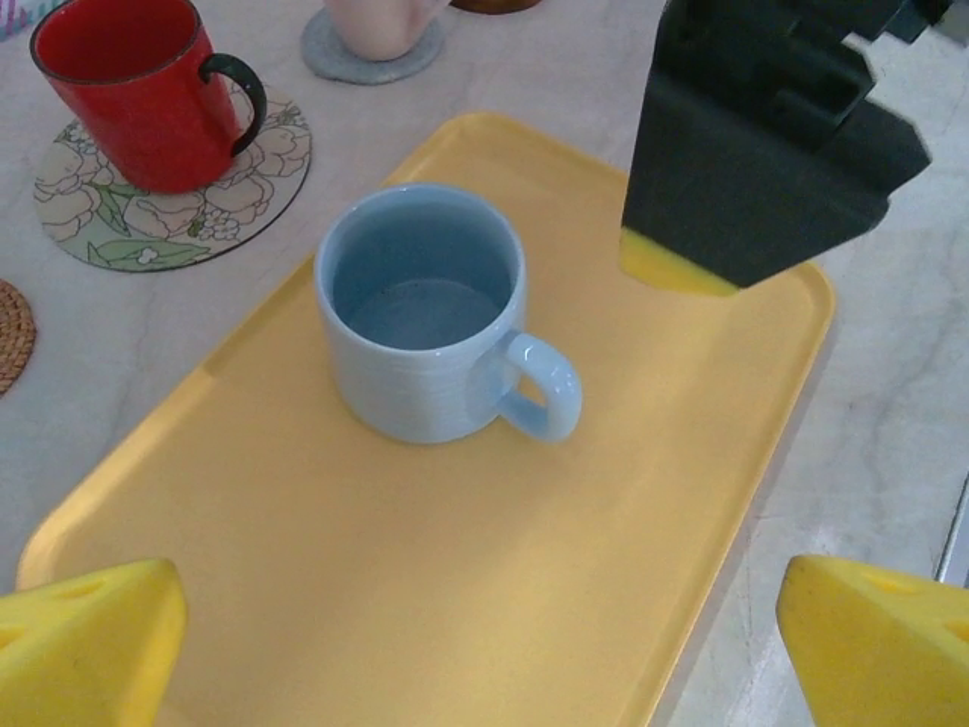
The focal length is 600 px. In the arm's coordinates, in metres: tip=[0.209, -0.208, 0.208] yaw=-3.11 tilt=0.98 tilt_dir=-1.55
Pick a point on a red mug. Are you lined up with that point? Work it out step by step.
Red mug: pixel (129, 91)
Going straight down, the gripper lands at: (475, 666)
Offset right in the picture ≈ -0.181 m
Offset up in the picture ≈ 0.265 m
Picture right, in the arm's axes = (cos(yaw), sin(yaw)) = (cos(-3.11), sin(-3.11)) = (-1.000, -0.032)
Picture up, in the arm's axes = (-sin(yaw), cos(yaw)) = (0.032, -1.000)
Move = offset right × picture right + offset up × picture up = -0.181 × (-1.000, -0.032) + 0.265 × (0.032, -1.000) = (0.189, -0.259) m
New position = tip + move = (0.209, -0.208) + (0.189, -0.259) = (0.398, -0.467) m
Length of the move = √(0.189² + (-0.259)²) = 0.321 m
Lined up (within 0.02 m)? 0.321 ≥ 0.02, so no
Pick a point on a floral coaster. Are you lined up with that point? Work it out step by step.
Floral coaster: pixel (229, 205)
Going straight down, the gripper lands at: (475, 666)
Offset right in the picture ≈ -0.156 m
Offset up in the picture ≈ 0.263 m
Picture right, in the arm's axes = (cos(yaw), sin(yaw)) = (cos(-3.11), sin(-3.11)) = (-1.000, -0.032)
Picture up, in the arm's axes = (-sin(yaw), cos(yaw)) = (0.032, -1.000)
Move = offset right × picture right + offset up × picture up = -0.156 × (-1.000, -0.032) + 0.263 × (0.032, -1.000) = (0.164, -0.258) m
New position = tip + move = (0.209, -0.208) + (0.164, -0.258) = (0.373, -0.466) m
Length of the move = √(0.164² + (-0.258)²) = 0.306 m
Lined up (within 0.02 m)? 0.306 ≥ 0.02, so no
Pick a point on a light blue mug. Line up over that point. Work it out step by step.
Light blue mug: pixel (432, 324)
Going straight down, the gripper lands at: (475, 666)
Offset right in the picture ≈ -0.023 m
Offset up in the picture ≈ 0.169 m
Picture right, in the arm's axes = (cos(yaw), sin(yaw)) = (cos(-3.11), sin(-3.11)) = (-1.000, -0.032)
Picture up, in the arm's axes = (-sin(yaw), cos(yaw)) = (0.032, -1.000)
Move = offset right × picture right + offset up × picture up = -0.023 × (-1.000, -0.032) + 0.169 × (0.032, -1.000) = (0.028, -0.168) m
New position = tip + move = (0.209, -0.208) + (0.028, -0.168) = (0.237, -0.376) m
Length of the move = √(0.028² + (-0.168)²) = 0.170 m
Lined up before the move (within 0.02 m)? 0.170 ≥ 0.02, so no
